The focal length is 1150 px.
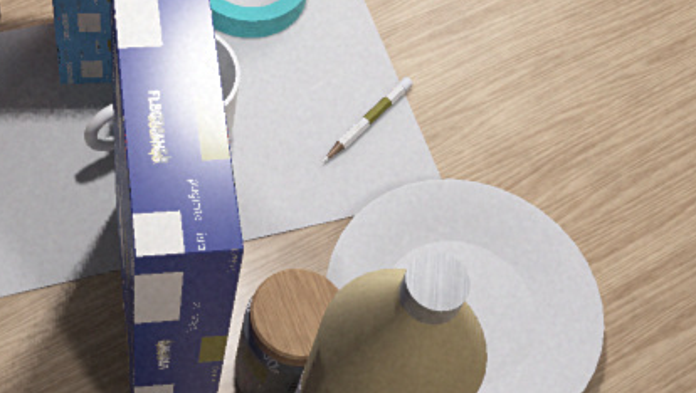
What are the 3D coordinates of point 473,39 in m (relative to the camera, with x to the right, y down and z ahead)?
(0.108, -0.136, 1.004)

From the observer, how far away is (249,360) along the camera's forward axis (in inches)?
29.70

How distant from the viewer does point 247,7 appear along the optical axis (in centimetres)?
95.1

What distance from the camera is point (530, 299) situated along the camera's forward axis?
2.899ft

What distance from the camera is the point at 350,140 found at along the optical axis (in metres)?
0.922

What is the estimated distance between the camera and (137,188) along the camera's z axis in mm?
534

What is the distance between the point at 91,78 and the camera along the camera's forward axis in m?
0.911

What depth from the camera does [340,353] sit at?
0.576 meters

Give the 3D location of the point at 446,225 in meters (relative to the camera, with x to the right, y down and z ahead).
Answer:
(0.076, 0.023, 0.898)

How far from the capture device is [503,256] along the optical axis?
897 millimetres

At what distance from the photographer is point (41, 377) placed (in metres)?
0.794
